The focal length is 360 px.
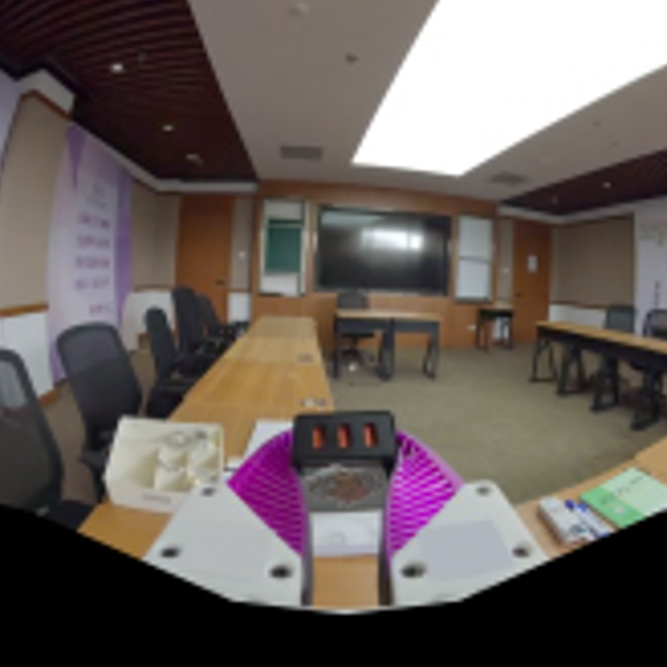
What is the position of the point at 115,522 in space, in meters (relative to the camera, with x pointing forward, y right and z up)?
(0.444, -0.365, -0.332)

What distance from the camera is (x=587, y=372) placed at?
4017 mm

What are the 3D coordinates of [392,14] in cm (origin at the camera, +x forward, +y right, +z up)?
(129.4, 30.2, 168.1)

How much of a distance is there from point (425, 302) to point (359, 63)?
4.49m

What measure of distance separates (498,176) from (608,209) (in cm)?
252.7

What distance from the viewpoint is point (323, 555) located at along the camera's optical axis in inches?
18.44

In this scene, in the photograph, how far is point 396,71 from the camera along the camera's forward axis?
1.95 metres

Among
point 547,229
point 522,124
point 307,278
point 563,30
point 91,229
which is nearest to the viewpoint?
point 563,30

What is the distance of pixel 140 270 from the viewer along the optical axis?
4.73m

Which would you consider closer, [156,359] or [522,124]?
[156,359]

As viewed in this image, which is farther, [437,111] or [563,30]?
[437,111]

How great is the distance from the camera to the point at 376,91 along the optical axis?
2.30 m

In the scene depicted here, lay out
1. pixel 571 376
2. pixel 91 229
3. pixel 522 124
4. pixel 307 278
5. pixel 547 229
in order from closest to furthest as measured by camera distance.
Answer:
pixel 522 124 → pixel 91 229 → pixel 571 376 → pixel 307 278 → pixel 547 229

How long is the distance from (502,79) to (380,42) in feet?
2.90

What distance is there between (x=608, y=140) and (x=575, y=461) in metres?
2.96

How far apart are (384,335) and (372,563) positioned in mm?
3662

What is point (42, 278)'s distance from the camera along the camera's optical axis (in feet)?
7.50

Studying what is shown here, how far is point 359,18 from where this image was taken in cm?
136.2

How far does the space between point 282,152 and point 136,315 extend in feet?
10.08

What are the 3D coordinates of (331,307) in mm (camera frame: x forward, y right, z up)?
(5763, -34, 425)

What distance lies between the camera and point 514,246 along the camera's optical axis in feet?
19.86

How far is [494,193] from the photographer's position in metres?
5.16

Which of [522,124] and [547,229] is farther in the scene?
[547,229]
